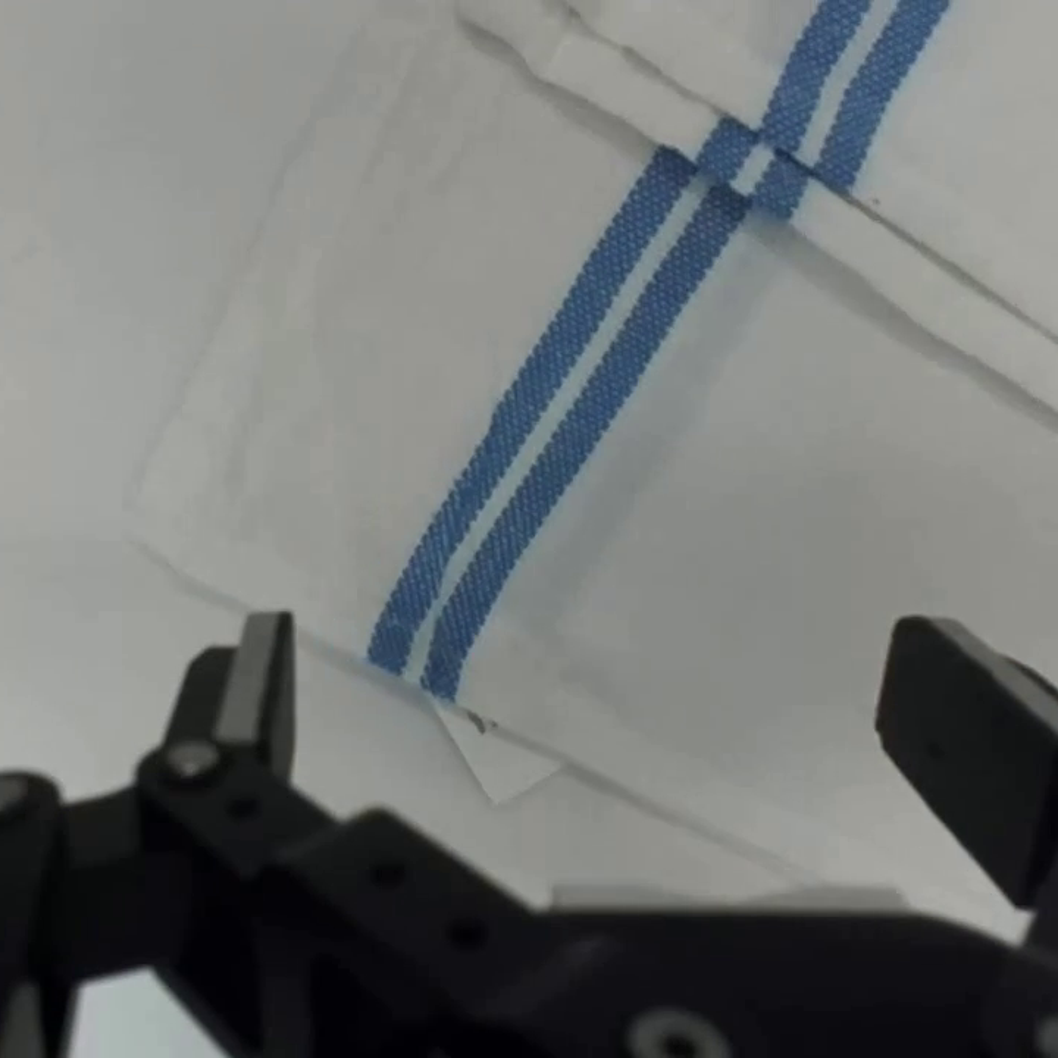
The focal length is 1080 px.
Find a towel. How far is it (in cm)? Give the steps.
Position in the image: (598, 460)
Opposite edges: (633, 799), (884, 295)
Apparent span = √((884 - 633)² + (799 - 295)²) = 563 px
True span ≈ 13.4 cm
Depth = focal length × true span / apparent span = 1080 × 13.4 / 563 = 25.7 cm
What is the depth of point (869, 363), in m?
0.24
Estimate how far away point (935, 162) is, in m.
0.23
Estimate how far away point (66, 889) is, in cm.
10.1
